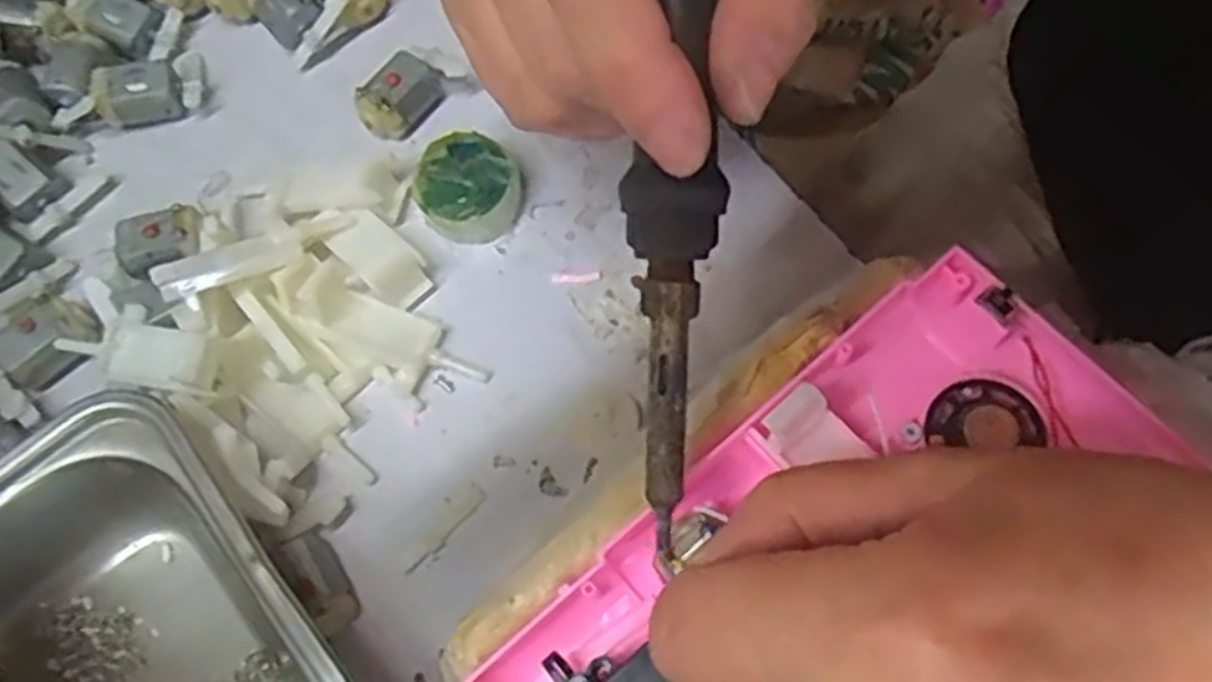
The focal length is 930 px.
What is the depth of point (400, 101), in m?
0.307
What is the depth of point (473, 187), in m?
0.290
